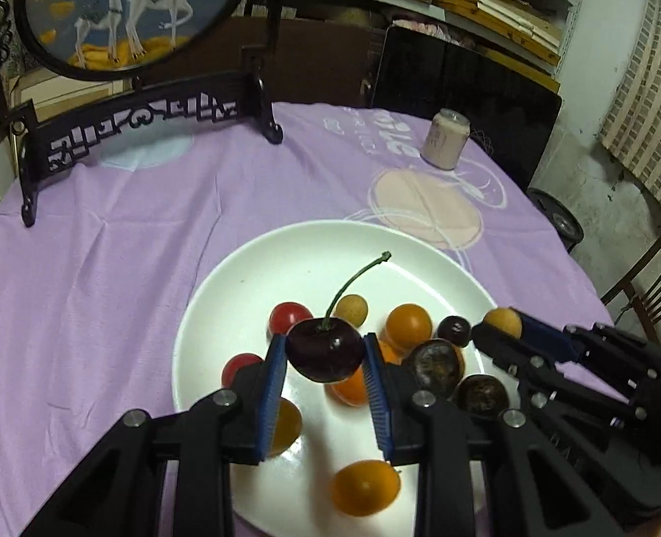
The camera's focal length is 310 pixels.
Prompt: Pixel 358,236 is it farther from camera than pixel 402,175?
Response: no

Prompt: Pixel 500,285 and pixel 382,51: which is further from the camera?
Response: My answer is pixel 382,51.

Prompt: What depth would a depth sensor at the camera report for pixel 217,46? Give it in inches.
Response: About 30.5in.

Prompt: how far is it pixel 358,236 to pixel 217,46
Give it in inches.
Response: It comes to 38.0in.

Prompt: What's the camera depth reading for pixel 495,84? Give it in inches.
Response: Depth: 37.5in.

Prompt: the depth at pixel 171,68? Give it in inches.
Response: Maybe 30.1in.

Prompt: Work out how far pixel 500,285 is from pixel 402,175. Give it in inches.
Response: Somewhere around 8.2in.

